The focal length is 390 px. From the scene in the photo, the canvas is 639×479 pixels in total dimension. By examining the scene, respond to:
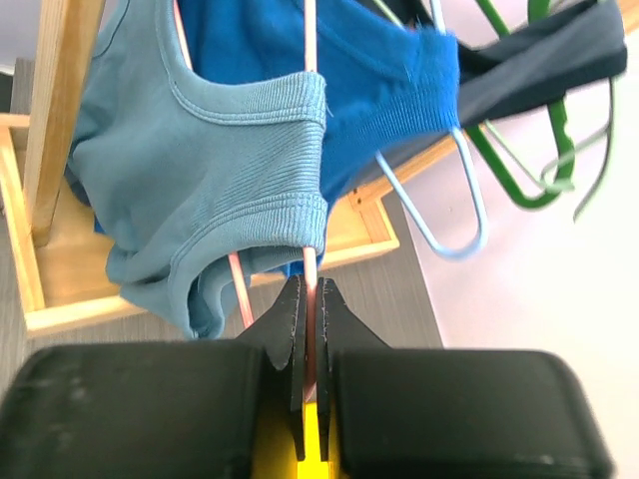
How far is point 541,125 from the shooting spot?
0.66 metres

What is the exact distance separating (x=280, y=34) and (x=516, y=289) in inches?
24.33

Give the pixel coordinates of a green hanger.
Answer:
(506, 176)

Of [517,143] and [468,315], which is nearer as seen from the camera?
[517,143]

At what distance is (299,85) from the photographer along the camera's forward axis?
143 mm

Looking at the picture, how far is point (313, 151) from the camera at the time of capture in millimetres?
143

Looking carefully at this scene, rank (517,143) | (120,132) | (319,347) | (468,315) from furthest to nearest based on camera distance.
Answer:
1. (468,315)
2. (517,143)
3. (120,132)
4. (319,347)

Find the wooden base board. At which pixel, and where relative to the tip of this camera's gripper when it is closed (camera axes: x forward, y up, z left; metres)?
(30, 250), offset (0.228, 0.006, 0.281)

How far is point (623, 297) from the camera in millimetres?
559

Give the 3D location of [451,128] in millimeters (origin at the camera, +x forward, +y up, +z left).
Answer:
(188, 53, -63)

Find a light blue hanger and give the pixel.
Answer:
(476, 200)

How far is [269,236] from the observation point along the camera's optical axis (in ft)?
0.47

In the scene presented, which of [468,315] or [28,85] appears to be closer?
[28,85]

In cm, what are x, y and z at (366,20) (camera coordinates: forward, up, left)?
(19.5, 11.0, -2.3)

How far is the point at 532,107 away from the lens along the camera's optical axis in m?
0.30

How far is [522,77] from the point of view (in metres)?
0.28

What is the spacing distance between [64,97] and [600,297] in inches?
27.34

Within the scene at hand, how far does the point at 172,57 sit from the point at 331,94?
0.09 metres

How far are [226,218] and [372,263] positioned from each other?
600 mm

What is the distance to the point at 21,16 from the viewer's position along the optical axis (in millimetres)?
483
